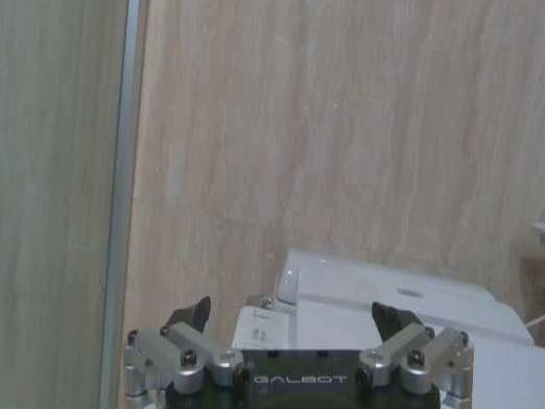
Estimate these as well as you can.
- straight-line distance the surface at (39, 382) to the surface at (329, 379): 69.2 cm.
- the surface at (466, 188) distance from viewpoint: 79.0 cm.
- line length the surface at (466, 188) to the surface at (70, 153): 83.2 cm.
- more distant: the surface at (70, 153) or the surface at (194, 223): The surface at (194, 223).
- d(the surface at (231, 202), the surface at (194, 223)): 9.0 cm.
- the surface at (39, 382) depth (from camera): 61.7 cm.
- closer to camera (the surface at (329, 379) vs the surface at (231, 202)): The surface at (329, 379).
